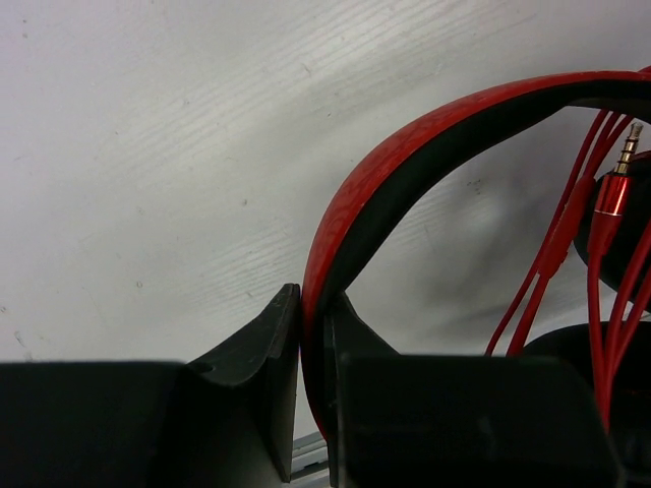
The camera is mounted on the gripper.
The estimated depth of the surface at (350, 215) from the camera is 0.11 m.
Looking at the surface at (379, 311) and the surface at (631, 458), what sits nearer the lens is the surface at (631, 458).
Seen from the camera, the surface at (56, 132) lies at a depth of 0.22 m.
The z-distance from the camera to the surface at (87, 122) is 0.22 m.
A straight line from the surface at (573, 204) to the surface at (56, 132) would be 0.26 m long.
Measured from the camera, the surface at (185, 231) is 0.23 m away.
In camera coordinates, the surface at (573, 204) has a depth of 0.16 m.
